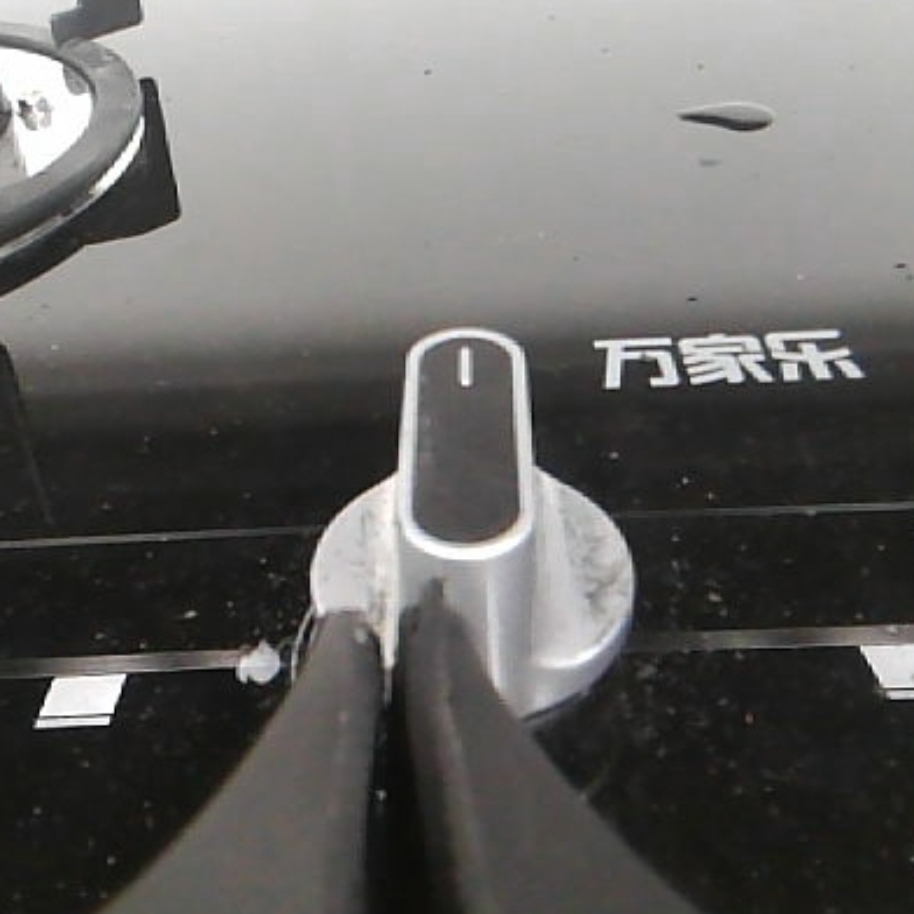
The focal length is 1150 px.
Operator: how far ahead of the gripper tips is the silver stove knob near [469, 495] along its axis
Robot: roughly 18 millimeters
